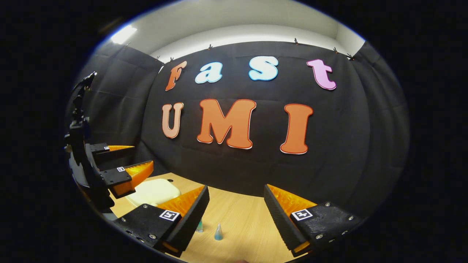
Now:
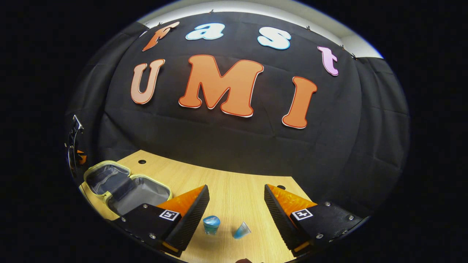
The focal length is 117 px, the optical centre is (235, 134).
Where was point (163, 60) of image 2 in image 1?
[182, 104]
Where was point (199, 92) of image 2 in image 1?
[210, 131]
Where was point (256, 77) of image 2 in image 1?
[251, 114]
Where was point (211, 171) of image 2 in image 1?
[224, 192]
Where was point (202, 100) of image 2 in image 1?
[213, 137]
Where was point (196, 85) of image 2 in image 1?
[207, 125]
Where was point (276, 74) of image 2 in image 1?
[268, 106]
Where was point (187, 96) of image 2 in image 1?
[202, 134]
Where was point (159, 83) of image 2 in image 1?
[182, 123]
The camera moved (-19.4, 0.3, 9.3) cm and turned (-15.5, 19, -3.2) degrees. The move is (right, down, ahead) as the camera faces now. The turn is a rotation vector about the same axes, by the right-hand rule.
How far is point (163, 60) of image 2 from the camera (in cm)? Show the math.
In image 1: (182, 104)
Lens distortion: too large to triangulate
Depth ≈ 41.5 cm
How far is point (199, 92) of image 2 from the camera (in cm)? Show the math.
In image 1: (210, 131)
Lens distortion: too large to triangulate
Depth ≈ 49.2 cm
